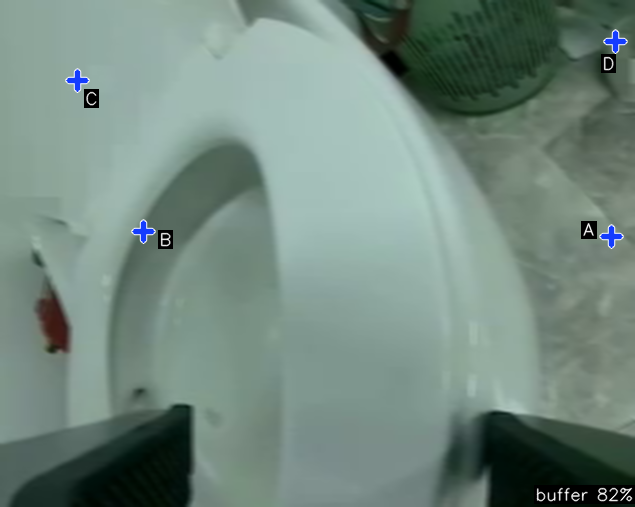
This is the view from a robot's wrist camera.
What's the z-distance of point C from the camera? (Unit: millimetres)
284 mm
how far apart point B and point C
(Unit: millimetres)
170 mm
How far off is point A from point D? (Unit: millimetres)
312 mm
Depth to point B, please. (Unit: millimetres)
315 mm
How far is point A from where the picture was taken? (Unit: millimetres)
395 mm
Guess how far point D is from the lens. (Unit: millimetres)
376 mm
